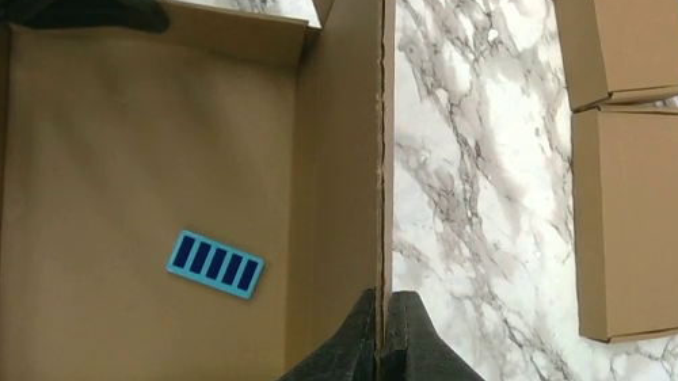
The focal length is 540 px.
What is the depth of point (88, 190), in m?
0.342
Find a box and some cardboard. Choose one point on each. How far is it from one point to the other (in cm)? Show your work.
Box: at (644, 163), depth ≈ 46.4 cm
Cardboard: at (231, 128), depth ≈ 37.2 cm
Offset across the image ≈ 33.0 cm
Depth offset = 46.4 - 37.2 = 9.2 cm
Straight-line distance = √(offset across the image² + depth offset²) = √(33.0² + 9.2²) = 34.3 cm
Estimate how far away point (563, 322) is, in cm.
47.1
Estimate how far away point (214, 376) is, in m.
0.364
